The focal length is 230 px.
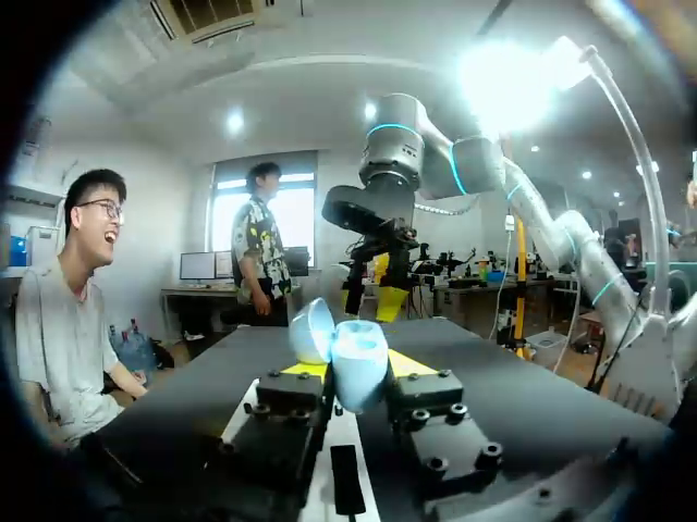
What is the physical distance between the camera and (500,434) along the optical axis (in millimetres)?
164

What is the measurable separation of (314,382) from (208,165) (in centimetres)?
370.3

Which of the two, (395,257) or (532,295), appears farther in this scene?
(532,295)

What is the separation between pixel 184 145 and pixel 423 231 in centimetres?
333.7

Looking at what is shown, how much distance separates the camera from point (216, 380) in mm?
309

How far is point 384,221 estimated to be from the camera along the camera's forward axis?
0.887 ft

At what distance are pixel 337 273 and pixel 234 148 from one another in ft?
7.861

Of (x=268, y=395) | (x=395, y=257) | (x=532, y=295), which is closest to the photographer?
(x=268, y=395)

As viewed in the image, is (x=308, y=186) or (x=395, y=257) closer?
(x=395, y=257)

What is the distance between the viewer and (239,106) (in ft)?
5.553

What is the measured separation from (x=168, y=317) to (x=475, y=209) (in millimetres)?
4204

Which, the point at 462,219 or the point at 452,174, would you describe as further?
the point at 462,219

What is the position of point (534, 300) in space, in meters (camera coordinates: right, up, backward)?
(1.479, -0.294, -1.502)

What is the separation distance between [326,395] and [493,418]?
25.0 centimetres

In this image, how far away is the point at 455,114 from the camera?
2060 millimetres

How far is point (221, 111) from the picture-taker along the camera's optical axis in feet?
5.510

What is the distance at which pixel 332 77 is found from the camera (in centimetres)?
156.4

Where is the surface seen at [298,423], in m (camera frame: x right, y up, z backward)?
(-0.021, -0.055, -0.064)

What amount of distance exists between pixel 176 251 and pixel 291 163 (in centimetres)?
192.4

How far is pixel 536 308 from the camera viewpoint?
1499 mm

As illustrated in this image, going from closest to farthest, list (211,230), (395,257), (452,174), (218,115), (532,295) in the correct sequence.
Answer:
(395,257)
(452,174)
(532,295)
(218,115)
(211,230)

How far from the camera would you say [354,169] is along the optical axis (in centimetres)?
284.7

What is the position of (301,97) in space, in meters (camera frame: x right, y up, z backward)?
(-0.573, 1.681, -1.777)
